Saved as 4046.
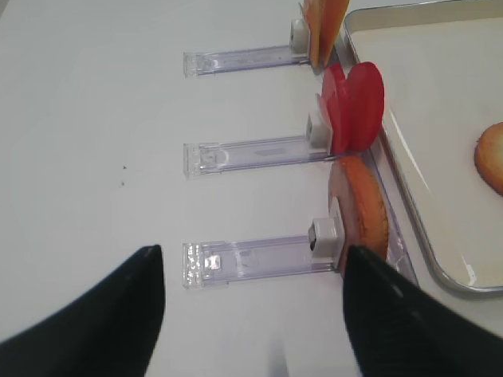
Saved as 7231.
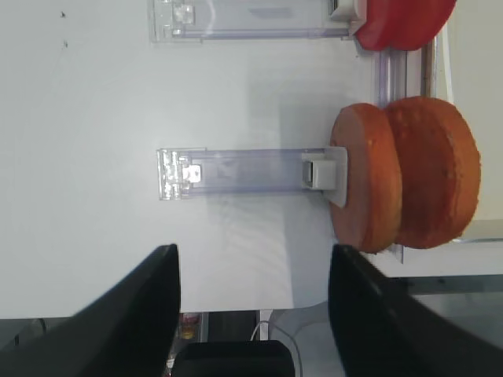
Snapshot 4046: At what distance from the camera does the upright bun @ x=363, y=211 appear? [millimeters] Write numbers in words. two hundred forty-six millimetres
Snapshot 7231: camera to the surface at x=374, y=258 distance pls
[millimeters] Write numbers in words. three hundred ten millimetres
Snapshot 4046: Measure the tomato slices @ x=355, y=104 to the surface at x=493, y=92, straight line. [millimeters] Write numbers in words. one hundred ninety-eight millimetres
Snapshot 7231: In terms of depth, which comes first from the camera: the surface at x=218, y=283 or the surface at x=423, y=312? the surface at x=423, y=312
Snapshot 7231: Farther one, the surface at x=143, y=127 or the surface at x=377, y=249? the surface at x=143, y=127
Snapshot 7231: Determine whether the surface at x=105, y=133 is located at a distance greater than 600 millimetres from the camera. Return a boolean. false
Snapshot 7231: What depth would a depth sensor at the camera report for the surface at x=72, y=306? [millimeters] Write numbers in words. three hundred three millimetres
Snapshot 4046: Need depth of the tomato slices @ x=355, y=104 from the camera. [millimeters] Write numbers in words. three hundred twenty-nine millimetres
